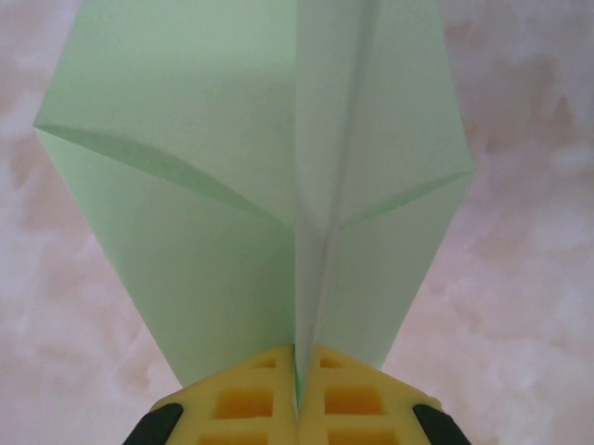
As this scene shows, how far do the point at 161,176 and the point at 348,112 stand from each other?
0.143 ft

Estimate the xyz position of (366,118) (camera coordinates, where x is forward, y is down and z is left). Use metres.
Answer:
(0.084, -0.025, -0.016)

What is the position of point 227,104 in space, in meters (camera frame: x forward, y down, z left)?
(0.079, -0.027, 0.015)

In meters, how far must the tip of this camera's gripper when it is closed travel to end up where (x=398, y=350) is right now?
0.08

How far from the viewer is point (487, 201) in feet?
0.51

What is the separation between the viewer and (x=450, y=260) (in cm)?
15.6

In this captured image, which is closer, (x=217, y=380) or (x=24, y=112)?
(x=217, y=380)

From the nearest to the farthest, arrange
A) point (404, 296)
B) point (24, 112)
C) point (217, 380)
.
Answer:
point (217, 380) < point (404, 296) < point (24, 112)

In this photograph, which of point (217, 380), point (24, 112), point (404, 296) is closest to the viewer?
point (217, 380)

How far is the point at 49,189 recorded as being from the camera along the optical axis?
15.6 cm

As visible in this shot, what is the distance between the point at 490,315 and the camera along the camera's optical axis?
15.6 cm

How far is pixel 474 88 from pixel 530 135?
1.24 inches

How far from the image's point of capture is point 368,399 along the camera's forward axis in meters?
0.07

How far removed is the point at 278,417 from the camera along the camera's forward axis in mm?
60

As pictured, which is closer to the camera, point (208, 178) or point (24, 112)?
point (208, 178)

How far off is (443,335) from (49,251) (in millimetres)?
174

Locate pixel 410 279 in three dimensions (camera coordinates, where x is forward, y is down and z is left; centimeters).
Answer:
(9.4, 1.4, -2.9)

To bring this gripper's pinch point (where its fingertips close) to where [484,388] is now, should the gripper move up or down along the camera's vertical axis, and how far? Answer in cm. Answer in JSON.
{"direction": "down", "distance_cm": 3.5}

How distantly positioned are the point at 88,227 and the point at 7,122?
0.06m

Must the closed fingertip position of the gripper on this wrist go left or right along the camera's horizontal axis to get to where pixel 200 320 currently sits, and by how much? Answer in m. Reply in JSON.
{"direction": "left", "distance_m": 0.025}

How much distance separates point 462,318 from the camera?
0.16 metres

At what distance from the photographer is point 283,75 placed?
0.266 feet

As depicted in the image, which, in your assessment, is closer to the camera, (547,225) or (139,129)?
(139,129)

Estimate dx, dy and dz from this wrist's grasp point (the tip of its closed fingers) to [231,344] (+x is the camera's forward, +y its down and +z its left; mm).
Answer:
(2, -4, 18)

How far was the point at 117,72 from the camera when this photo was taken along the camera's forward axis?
7.9 cm

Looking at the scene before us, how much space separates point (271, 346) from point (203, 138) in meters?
0.05

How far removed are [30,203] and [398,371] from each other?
17.5 cm
